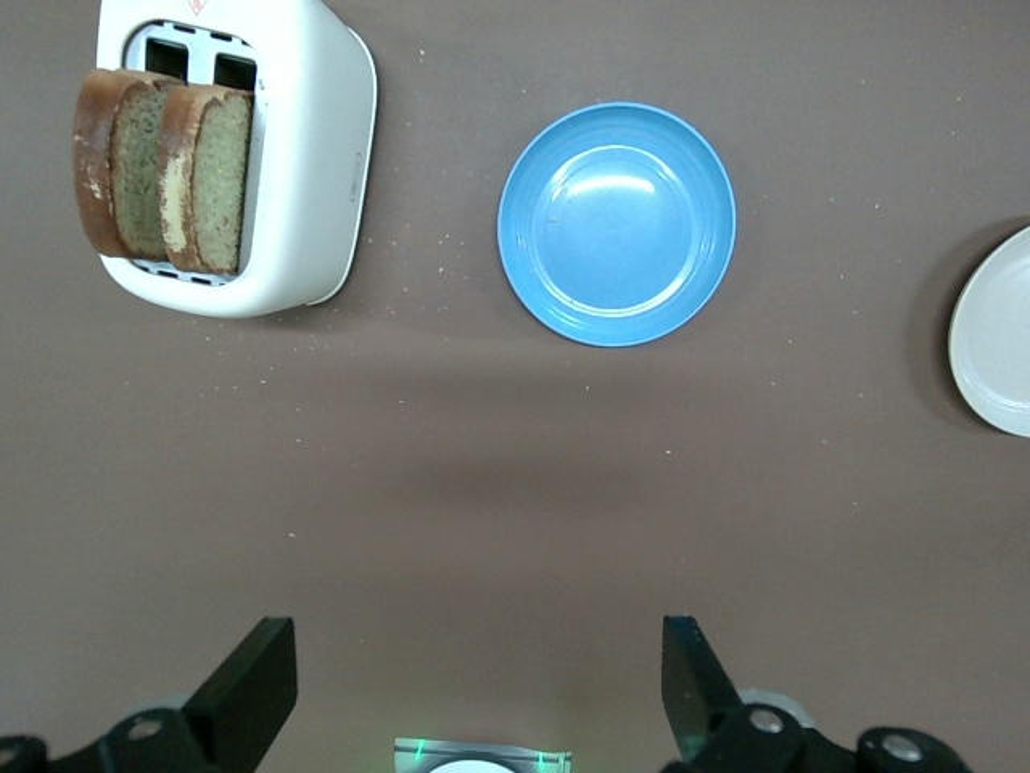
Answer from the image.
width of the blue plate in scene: 19.7 cm
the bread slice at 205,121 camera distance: 32.3 cm
